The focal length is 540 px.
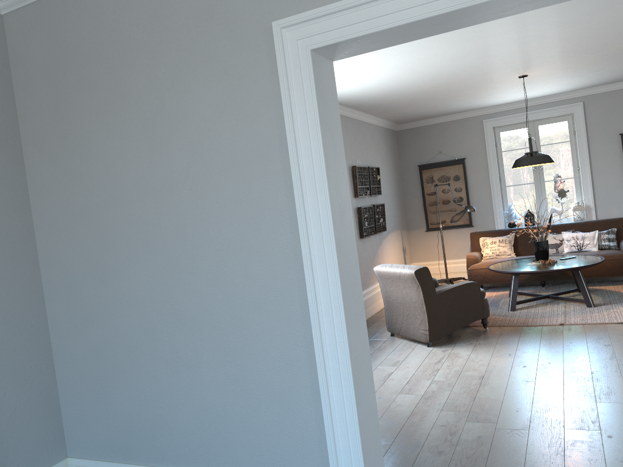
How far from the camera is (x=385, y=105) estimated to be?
7.19 metres

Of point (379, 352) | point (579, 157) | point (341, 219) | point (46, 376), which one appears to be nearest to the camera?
point (341, 219)

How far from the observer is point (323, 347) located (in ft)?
6.91

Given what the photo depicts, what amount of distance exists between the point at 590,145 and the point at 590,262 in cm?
275

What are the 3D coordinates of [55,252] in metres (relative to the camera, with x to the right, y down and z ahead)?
(-1.29, 0.11, 2.73)

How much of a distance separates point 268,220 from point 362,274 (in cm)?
496

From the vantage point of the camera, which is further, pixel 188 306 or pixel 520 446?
pixel 520 446

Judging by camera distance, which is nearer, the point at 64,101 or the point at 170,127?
the point at 170,127

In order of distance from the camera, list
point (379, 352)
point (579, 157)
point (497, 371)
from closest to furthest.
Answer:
point (497, 371)
point (379, 352)
point (579, 157)

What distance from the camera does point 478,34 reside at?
4.47 m

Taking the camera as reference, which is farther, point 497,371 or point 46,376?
point 497,371

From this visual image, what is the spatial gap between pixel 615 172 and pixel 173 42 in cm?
758

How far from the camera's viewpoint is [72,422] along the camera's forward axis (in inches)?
109

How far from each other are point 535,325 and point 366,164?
3.24 metres

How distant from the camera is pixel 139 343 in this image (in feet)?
8.35

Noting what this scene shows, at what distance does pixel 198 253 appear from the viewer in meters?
2.36

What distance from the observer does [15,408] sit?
2.59 meters

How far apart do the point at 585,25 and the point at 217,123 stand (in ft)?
12.6

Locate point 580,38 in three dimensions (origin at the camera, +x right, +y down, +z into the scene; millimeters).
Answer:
(2512, -1786, 5033)

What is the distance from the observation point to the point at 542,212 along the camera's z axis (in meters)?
8.43

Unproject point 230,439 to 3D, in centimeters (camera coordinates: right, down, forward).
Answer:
(-35, 92, 237)

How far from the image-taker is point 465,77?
6.09 metres

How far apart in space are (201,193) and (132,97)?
565 mm
